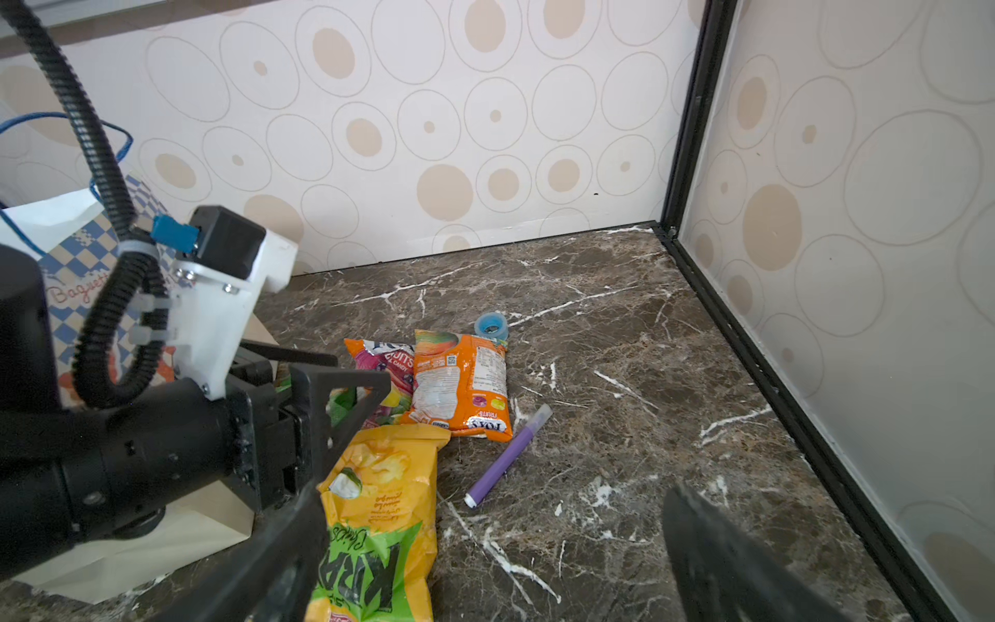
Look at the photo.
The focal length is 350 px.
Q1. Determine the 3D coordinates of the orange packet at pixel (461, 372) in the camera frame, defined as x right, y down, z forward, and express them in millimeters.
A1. -43, 75, 426

